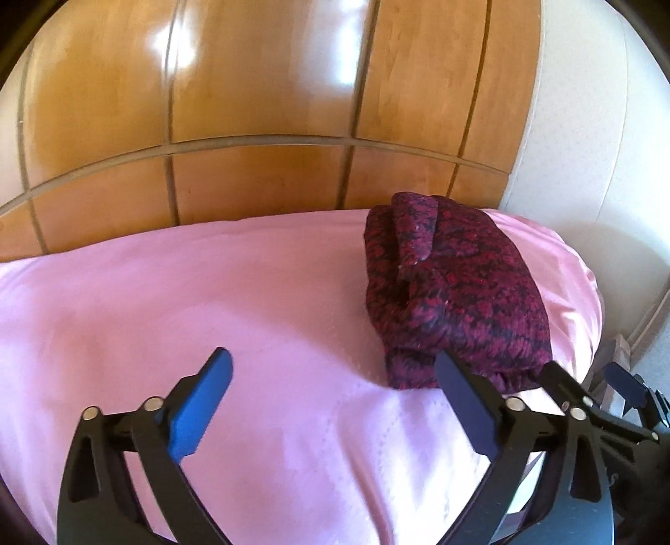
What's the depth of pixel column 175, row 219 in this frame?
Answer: 46.4 cm
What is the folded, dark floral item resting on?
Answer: A pink cloth-covered surface
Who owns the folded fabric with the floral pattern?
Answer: The photo doesn't show who owns it, so I can't tell.
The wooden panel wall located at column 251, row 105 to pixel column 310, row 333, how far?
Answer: 43.0 cm
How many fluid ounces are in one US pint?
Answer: 16 fluid ounces
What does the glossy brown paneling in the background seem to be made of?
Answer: Polished wood
